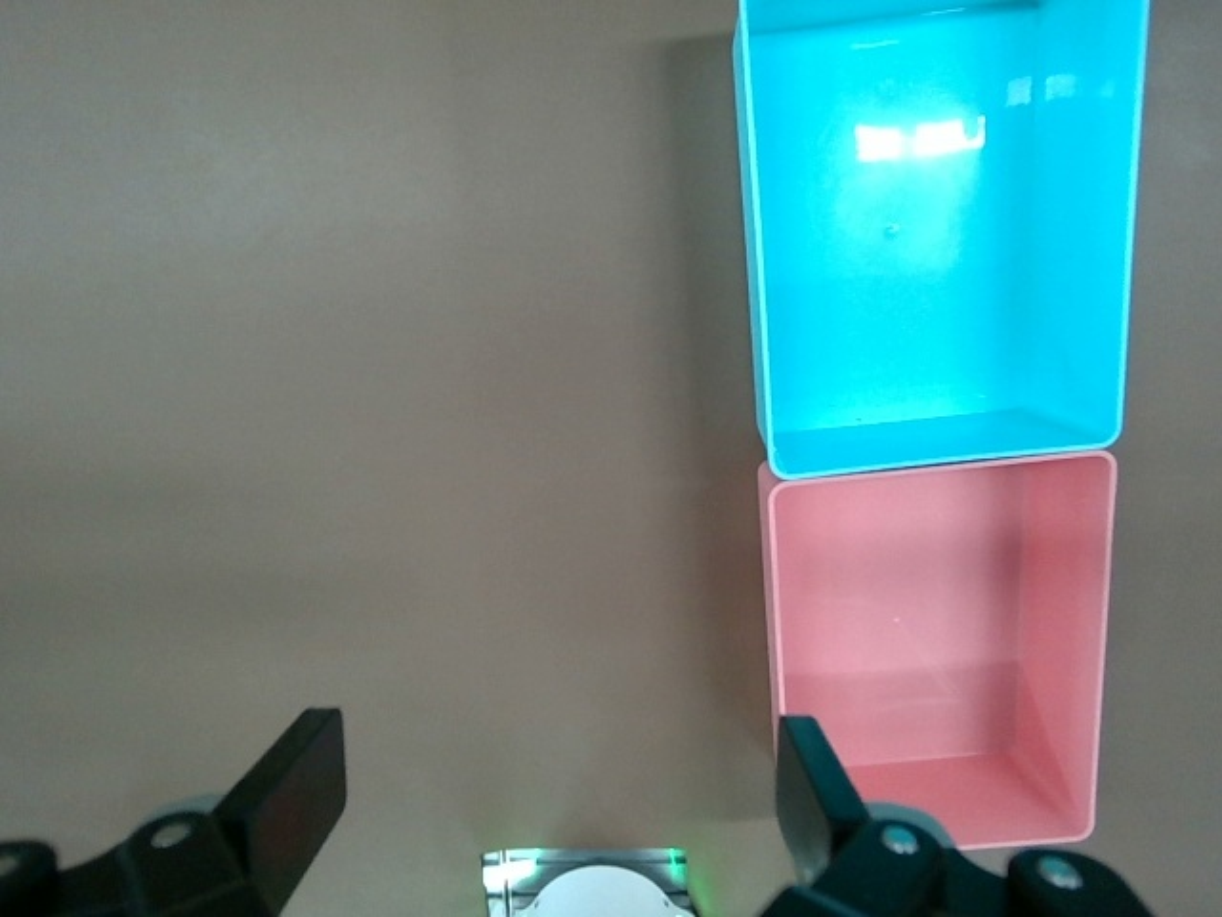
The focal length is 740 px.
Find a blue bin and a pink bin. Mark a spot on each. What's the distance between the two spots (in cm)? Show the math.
Blue bin: at (940, 148), depth ~ 54.6 cm
Pink bin: at (940, 593), depth ~ 63.0 cm
Offset in the image plane ~ 34.8 cm
Depth offset = 63.0 - 54.6 = 8.4 cm
Total distance = sqrt(offset in the image plane**2 + depth offset**2) = sqrt(34.8**2 + 8.4**2) = 35.8 cm
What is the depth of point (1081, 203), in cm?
50.0
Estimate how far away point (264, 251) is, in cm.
57.1
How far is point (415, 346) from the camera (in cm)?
58.8
